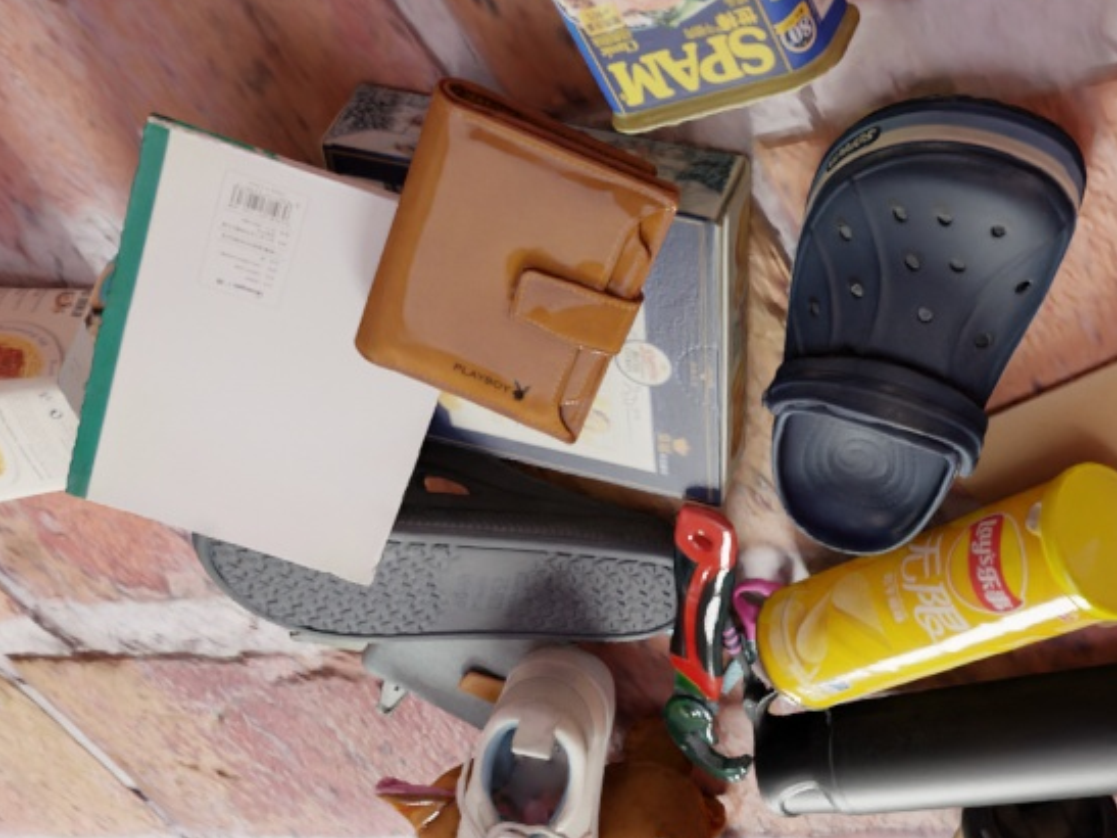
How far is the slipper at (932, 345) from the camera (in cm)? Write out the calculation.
Edges: (993, 99), (814, 541)
Real size parallel to the image plane ≈ 20.1 cm
Apparent size = √((993 − 814)² + (541 − 99)²) = 477 px
Focal length ≈ 1870 px
Distance = focal length × real size ÷ apparent size = 1870 × 20.1 ÷ 477 = 78.8 cm
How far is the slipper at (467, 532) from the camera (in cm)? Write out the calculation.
Edges: (192, 544), (675, 541)
Real size parallel to the image plane ≈ 25.5 cm
Apparent size = √((675 − 192)² + (544 − 541)²) = 483 px
Distance = focal length × real size ÷ apparent size = 1870 × 25.5 ÷ 483 = 98.7 cm
